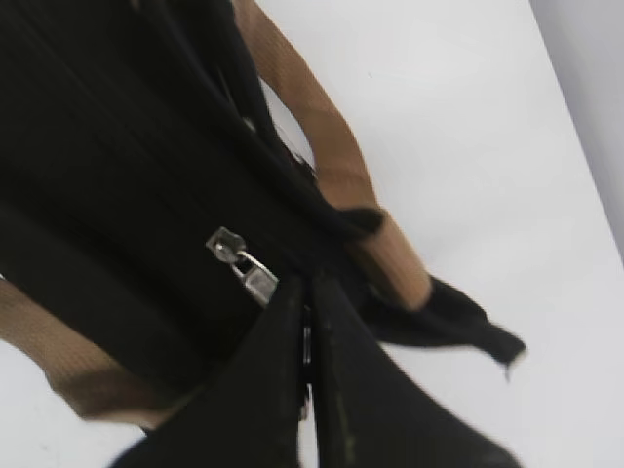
Of the two, the spot at pixel (361, 24) and the spot at pixel (323, 340), which one is farther back? Tell me briefly.
The spot at pixel (361, 24) lies farther out.
distance camera the spot at pixel (466, 250)
Report lengths in centimetres. Tell me briefly.
The spot at pixel (466, 250) sits about 33.0 cm away.
Check if the spot at pixel (64, 433) is closer to camera than the spot at pixel (511, 70). Yes or no?
yes
need distance the spot at pixel (323, 340) to the spot at pixel (64, 433)
Report lengths in centimetres. Tell me briefly.
Roughly 26.1 cm in a straight line.
